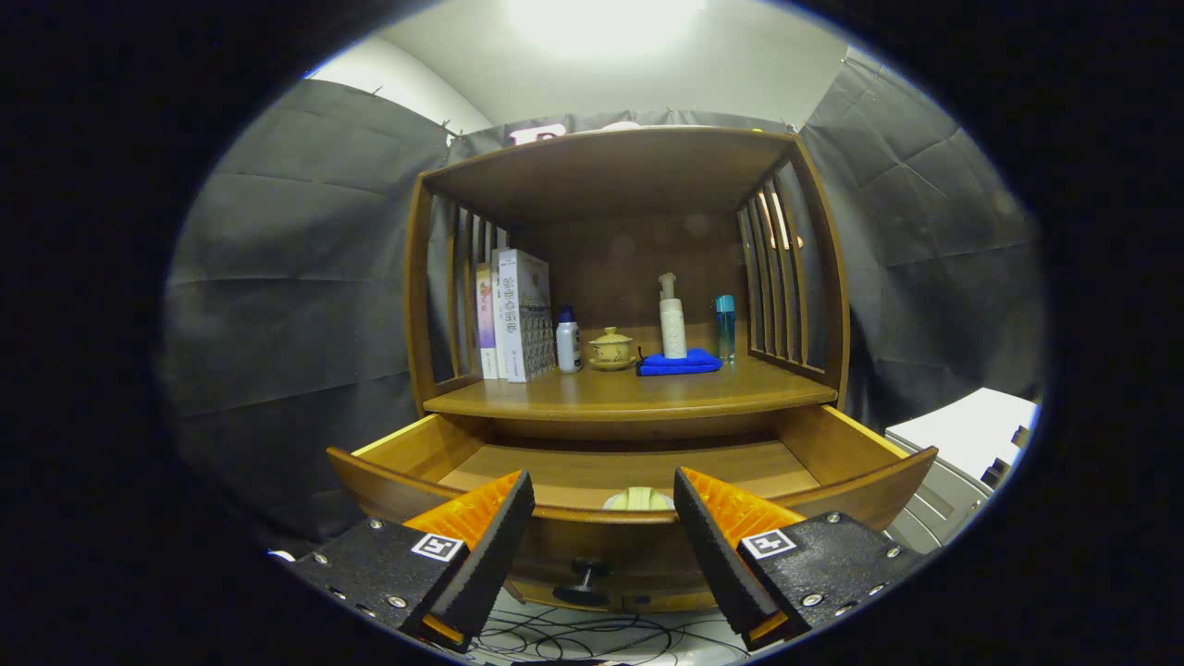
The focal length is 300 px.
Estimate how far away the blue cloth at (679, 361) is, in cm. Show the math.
Real size ≈ 13.5 cm
Opposite edges: (641, 364), (719, 359)
Size in the image = √((719 - 641)² + (364 - 359)²) = 78 px
Distance from the camera = focal length · real size / size in the image = 300 · 13.5 / 78 = 51.9 cm
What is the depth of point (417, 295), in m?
0.354
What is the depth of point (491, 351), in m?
0.531
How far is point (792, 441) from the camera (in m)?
0.348
